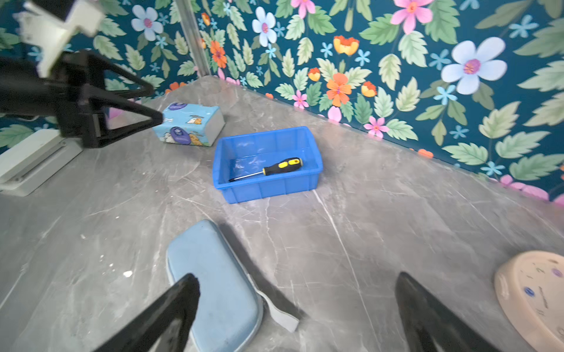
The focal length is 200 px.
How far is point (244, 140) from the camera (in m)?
0.440
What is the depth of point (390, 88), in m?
0.466
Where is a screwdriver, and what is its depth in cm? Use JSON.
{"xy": [290, 164], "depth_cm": 41.0}
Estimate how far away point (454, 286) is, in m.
0.286
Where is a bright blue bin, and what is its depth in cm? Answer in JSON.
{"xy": [245, 153], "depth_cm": 45.9}
